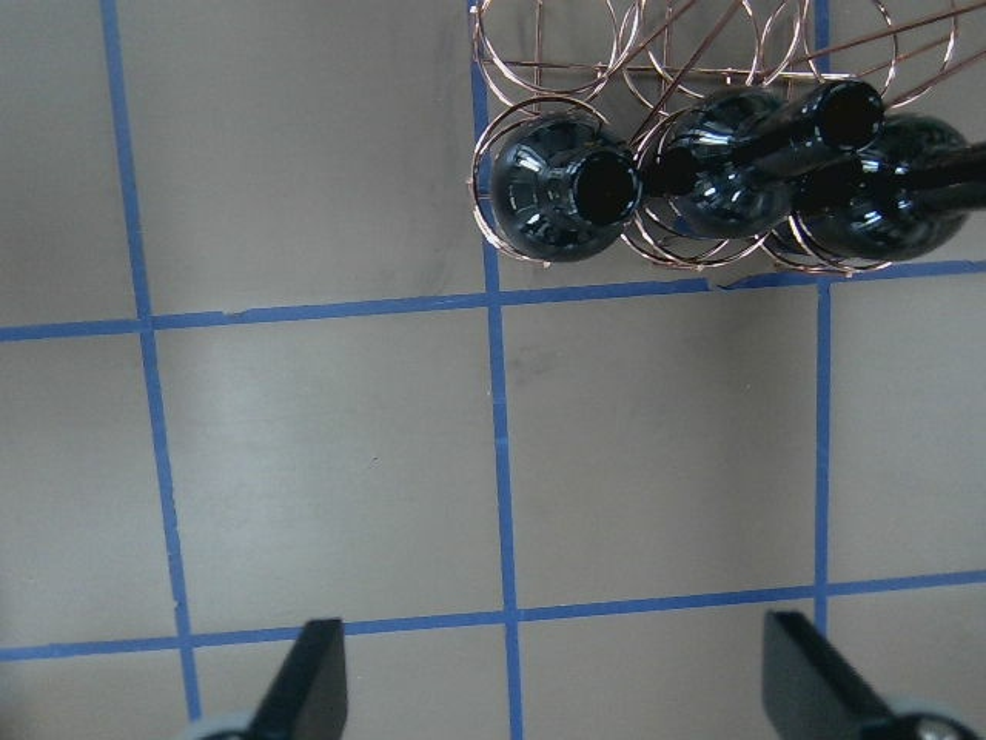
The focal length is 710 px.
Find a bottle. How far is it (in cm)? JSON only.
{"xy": [563, 181], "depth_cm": 26.7}
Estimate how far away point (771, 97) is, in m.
0.335
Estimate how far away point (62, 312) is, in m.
0.494
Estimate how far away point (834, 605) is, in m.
0.547
